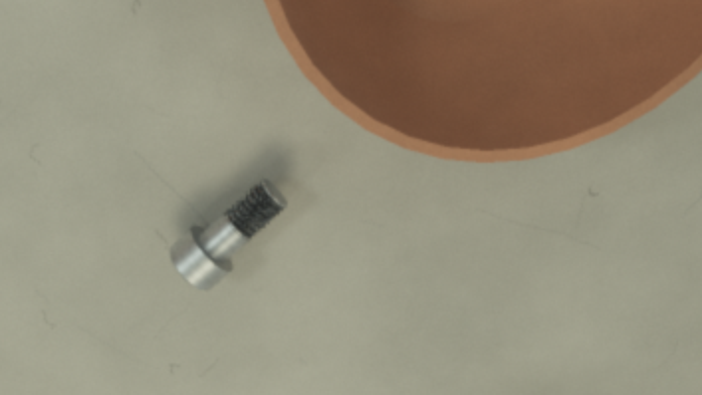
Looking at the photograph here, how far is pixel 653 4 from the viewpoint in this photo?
184 mm

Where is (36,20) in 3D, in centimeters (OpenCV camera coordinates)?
(-8.8, -5.0, 18.3)

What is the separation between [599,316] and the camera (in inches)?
9.76

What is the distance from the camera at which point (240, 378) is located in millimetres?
236

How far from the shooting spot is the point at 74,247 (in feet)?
0.686

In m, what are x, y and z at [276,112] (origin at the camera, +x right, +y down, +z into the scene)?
(-0.023, -0.025, 0.204)

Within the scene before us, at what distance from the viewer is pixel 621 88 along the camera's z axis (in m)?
0.178

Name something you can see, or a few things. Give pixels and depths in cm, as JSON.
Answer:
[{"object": "bowl", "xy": [512, 0], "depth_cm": 19.9}, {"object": "bolt", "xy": [225, 237], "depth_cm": 20.0}]

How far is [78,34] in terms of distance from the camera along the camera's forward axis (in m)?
0.187

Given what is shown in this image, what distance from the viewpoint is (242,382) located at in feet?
0.778

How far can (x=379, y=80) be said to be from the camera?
180 millimetres
